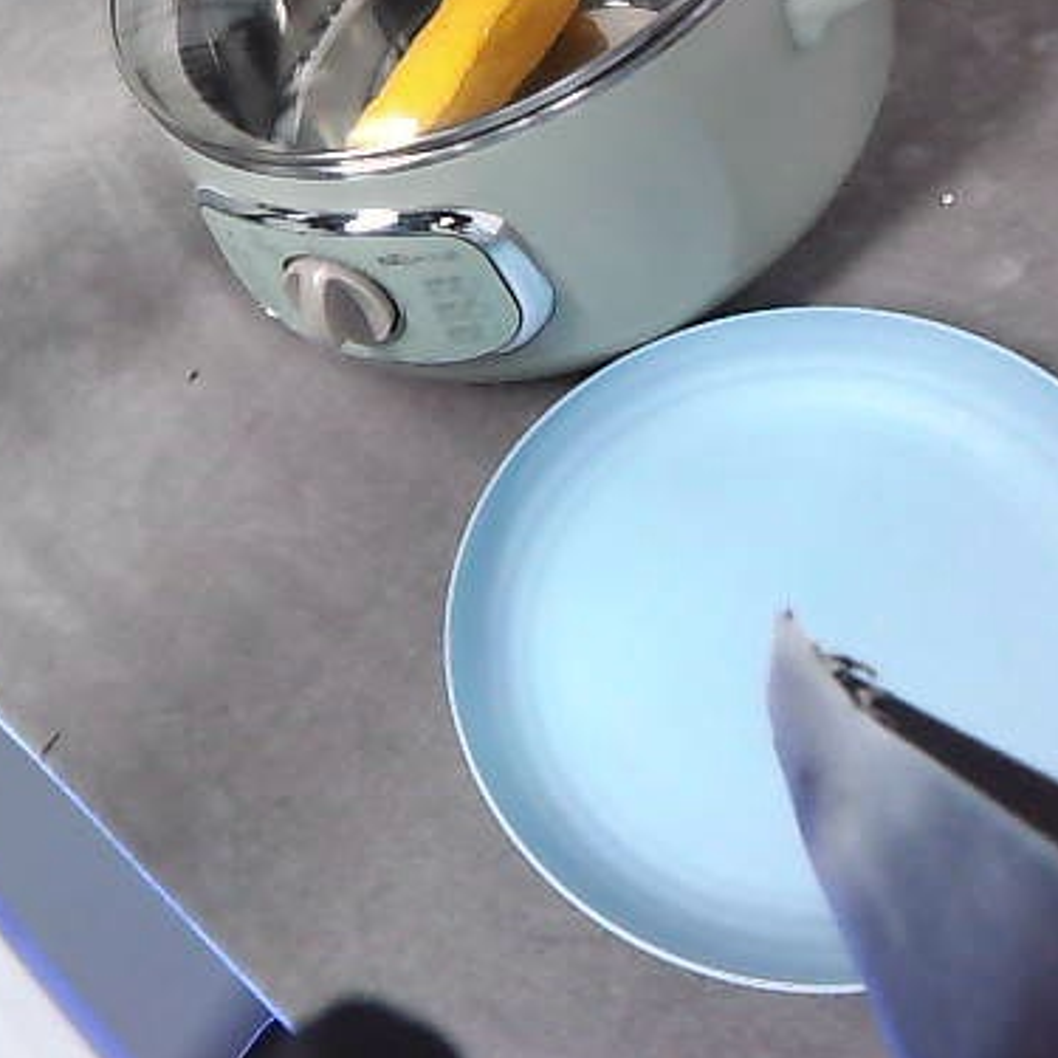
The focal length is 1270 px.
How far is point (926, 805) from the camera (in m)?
0.10
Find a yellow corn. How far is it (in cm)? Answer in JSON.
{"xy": [475, 29], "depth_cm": 43.9}
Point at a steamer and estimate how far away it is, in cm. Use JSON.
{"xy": [627, 210], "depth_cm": 36.7}
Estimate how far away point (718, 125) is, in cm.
35.9
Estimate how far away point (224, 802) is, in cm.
43.0
